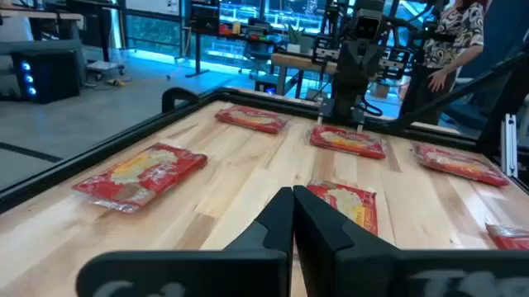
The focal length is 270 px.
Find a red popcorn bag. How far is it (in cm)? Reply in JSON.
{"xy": [121, 189], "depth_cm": 34.8}
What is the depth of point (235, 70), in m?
4.648
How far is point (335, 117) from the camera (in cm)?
72.9
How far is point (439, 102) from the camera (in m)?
0.671
